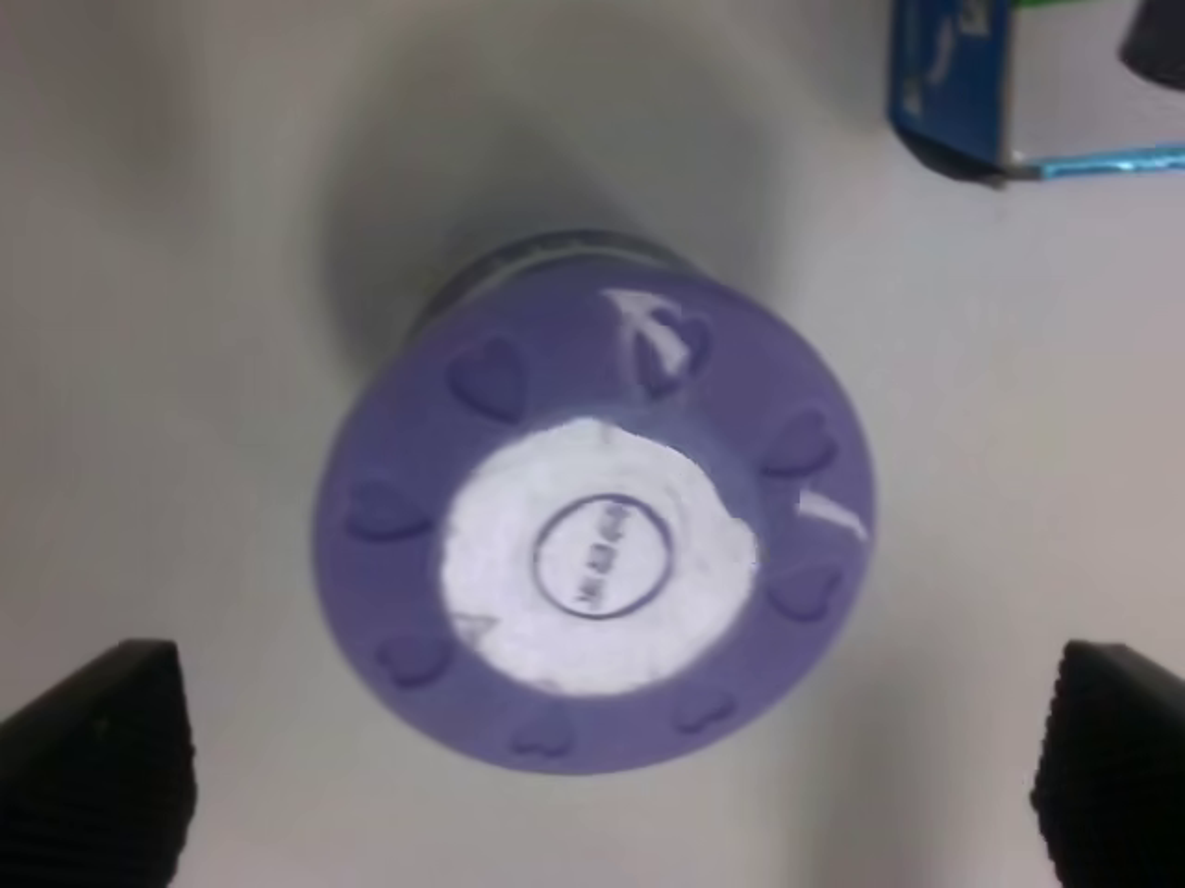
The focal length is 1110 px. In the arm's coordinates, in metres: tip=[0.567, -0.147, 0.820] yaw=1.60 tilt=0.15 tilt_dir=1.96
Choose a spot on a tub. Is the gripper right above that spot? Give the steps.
Tub: pixel (597, 557)
Where the gripper would land: (592, 611)
Gap right in the image ≈ 0.001 m
Gap up in the image ≈ 0.008 m
Image right, in the arm's axes = (cos(yaw), sin(yaw)) = (cos(1.60), sin(1.60)) = (-0.029, 1.000)
Image up, in the arm's axes = (-sin(yaw), cos(yaw)) = (-1.000, -0.029)
Move = gap right × image right + gap up × image up = 0.001 × (-0.029, 1.000) + 0.008 × (-1.000, -0.029) = (-0.008, 0.001) m
Goal = tip + move = (0.567, -0.147) + (-0.008, 0.001) = (0.559, -0.146) m
Length of the move = √((-0.008)² + 0.001²) = 0.008 m
Lined up (within 0.02 m)? 0.008 < 0.02, so yes
